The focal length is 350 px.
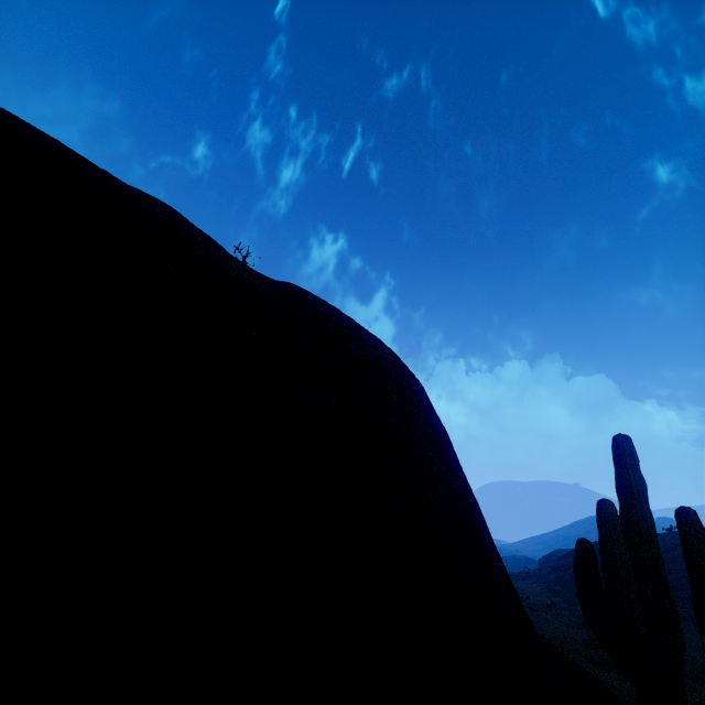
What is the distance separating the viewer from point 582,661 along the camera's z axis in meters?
9.19

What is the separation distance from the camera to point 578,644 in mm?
10695

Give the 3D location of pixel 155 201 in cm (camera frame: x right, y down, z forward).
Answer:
(-337, -260, 604)

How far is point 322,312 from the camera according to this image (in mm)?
5441

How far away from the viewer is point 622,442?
233 inches

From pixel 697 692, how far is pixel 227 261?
13.5 metres

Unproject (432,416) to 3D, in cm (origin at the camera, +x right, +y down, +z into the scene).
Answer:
(97, 78, 429)

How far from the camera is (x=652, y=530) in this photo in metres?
5.23

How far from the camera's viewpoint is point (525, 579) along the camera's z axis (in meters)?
33.7

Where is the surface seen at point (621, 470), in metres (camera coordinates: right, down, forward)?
(4.40, 1.93, 5.75)

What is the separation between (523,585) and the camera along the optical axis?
2991 centimetres

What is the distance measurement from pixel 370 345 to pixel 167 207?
4458 millimetres

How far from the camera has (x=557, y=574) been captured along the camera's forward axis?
29172mm

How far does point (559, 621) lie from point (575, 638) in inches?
139

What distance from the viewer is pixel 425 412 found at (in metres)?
4.21
